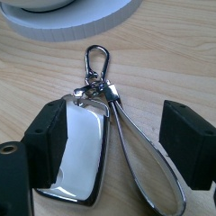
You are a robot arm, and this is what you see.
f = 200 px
Of the surface at (176, 64) and the silver key fob @ (81, 156), the camera is farther from the surface at (176, 64).
In this image, the depth of the surface at (176, 73) is roughly 0.160 m.
Depth comparison of the surface at (195, 84) and the surface at (156, 196): the farther is the surface at (195, 84).
The vector from the surface at (74, 122) to the silver key fob @ (81, 156) has a length of 0.026 m.
Measured from the camera, the surface at (74, 122) is 0.127 m away.
The camera sees the surface at (164, 129) at a depth of 0.101 m.
